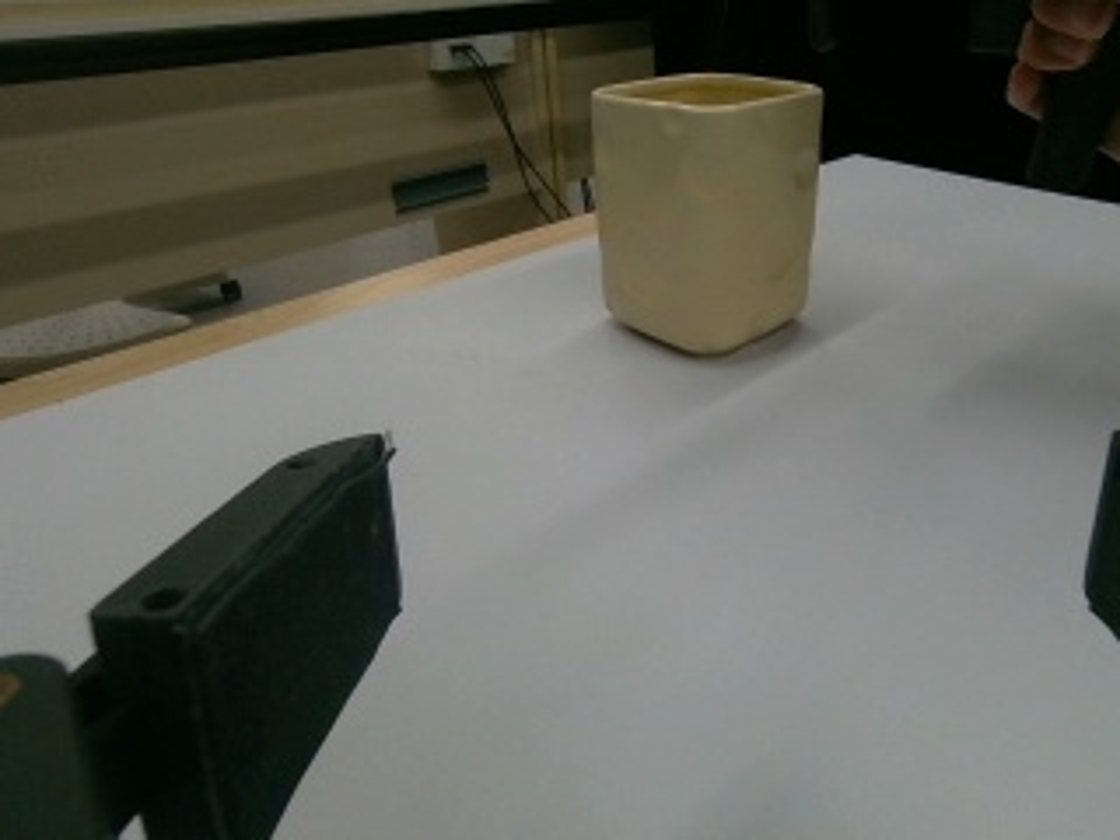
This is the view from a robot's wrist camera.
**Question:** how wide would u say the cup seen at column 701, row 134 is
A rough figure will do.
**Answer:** 0.10 m.

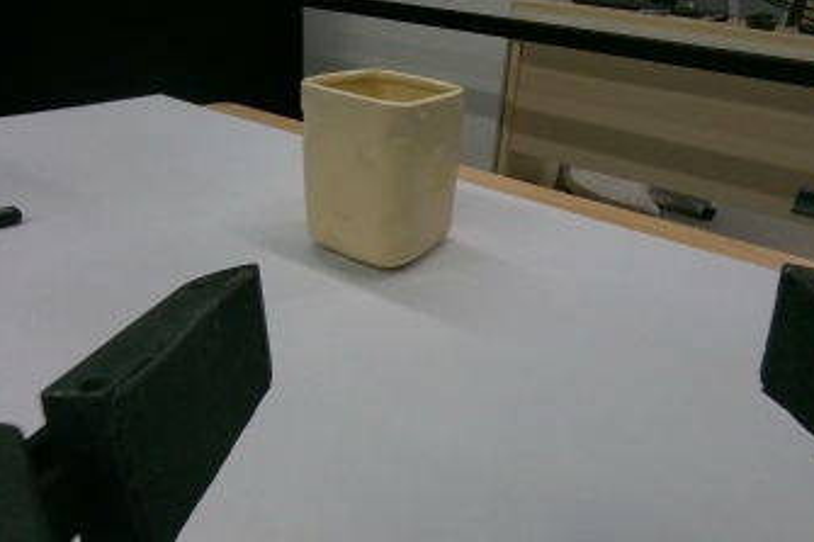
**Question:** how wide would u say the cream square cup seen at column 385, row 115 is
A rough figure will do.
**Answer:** 0.09 m.

